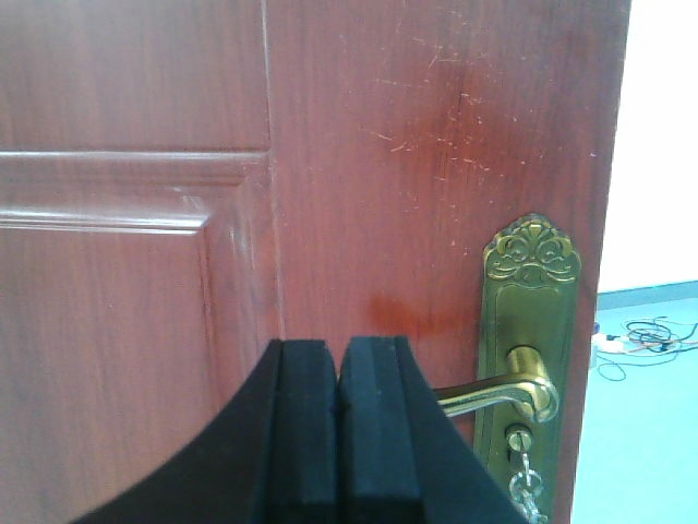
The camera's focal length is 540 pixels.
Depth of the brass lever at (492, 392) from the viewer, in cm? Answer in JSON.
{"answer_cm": 30.9}

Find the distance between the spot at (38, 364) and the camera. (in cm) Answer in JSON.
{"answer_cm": 43.2}

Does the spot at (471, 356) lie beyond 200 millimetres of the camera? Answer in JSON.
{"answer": true}

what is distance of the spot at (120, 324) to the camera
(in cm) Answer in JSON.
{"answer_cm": 41.1}

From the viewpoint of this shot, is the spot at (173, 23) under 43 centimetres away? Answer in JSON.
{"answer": true}

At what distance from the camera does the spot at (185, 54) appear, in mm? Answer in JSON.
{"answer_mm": 323}

